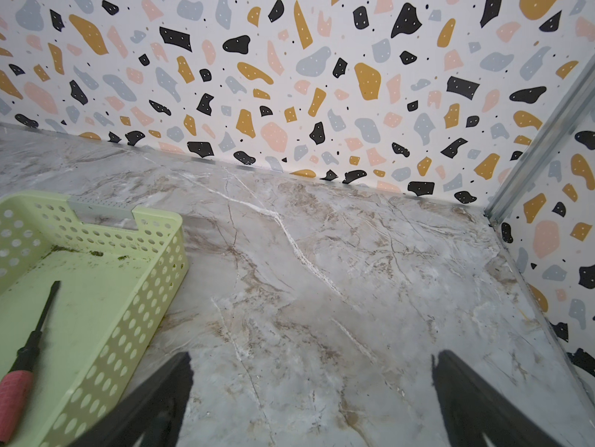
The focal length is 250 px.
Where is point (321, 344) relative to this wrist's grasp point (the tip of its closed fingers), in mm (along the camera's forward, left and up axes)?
(206, -24, -85)

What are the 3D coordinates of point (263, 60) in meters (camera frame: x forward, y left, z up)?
(0.441, 0.058, 0.267)

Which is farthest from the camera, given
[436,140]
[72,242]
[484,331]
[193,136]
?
[193,136]

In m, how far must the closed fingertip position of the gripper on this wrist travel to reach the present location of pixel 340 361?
0.222

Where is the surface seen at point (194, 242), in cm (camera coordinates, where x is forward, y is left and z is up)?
(39.4, 15.5, -2.7)

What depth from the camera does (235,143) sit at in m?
0.553

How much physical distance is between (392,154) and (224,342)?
0.432m

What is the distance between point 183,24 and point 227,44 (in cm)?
7.5

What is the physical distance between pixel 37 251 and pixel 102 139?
352 millimetres

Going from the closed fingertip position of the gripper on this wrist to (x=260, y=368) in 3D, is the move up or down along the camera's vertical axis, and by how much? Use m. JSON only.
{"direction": "down", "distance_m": 0.099}

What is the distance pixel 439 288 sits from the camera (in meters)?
0.362

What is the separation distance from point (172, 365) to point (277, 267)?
0.287 meters

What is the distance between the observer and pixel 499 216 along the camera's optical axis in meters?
0.511

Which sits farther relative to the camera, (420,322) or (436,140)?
(436,140)

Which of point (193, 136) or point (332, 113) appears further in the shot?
point (193, 136)

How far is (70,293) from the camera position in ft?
1.071

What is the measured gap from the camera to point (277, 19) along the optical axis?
0.399 m

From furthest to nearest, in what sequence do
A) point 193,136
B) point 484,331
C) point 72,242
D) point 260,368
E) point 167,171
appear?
point 193,136
point 167,171
point 72,242
point 484,331
point 260,368

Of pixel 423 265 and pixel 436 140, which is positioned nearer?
pixel 423 265

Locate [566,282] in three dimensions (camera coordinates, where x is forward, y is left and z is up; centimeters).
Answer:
(36.5, -42.6, -8.7)

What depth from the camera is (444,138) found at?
0.459 meters

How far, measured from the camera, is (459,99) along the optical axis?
41.5cm

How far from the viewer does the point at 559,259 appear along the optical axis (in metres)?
0.382

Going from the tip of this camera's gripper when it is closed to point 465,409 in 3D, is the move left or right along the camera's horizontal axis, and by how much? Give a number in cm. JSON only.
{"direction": "right", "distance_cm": 4.6}

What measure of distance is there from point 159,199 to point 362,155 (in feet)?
1.284

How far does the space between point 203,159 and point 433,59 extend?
1.590 feet

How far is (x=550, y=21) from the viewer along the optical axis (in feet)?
1.091
